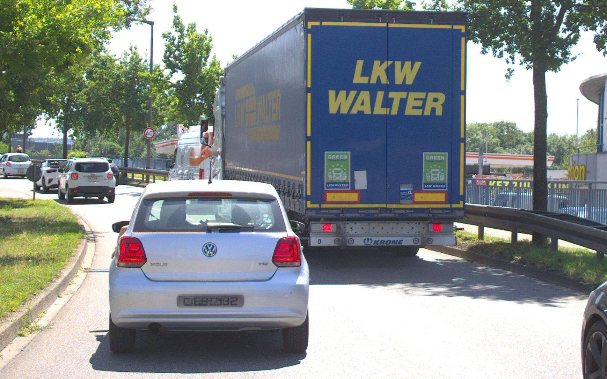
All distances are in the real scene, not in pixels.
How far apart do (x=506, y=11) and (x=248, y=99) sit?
773 cm

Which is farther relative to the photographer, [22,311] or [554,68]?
[554,68]

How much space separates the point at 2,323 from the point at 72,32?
9.55 meters

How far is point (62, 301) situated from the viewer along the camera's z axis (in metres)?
13.9

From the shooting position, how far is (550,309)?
13587 mm

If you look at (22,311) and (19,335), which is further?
(22,311)

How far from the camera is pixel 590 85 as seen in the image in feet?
158

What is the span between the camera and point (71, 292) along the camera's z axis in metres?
14.9

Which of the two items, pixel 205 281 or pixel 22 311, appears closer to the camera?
pixel 205 281

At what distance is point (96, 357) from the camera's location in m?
9.76

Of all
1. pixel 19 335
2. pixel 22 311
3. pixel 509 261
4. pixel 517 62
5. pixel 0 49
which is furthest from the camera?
pixel 517 62

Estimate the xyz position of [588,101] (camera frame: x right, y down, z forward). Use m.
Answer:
(14.17, -4.34, 59.41)

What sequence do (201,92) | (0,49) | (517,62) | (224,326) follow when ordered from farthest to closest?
1. (201,92)
2. (517,62)
3. (0,49)
4. (224,326)

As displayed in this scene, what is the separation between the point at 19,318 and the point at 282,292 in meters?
3.09

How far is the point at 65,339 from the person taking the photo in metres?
10.8

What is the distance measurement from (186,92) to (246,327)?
152ft

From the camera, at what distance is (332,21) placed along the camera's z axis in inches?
718

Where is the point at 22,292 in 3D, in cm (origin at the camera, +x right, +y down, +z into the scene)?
(-307, 111, 1307)

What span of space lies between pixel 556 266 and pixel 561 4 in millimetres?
4566

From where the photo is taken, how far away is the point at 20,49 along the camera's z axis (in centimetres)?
1807

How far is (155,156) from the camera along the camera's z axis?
75.0m

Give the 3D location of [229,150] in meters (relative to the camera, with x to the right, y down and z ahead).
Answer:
(-2.01, -1.06, 32.53)

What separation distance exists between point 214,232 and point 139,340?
111 centimetres
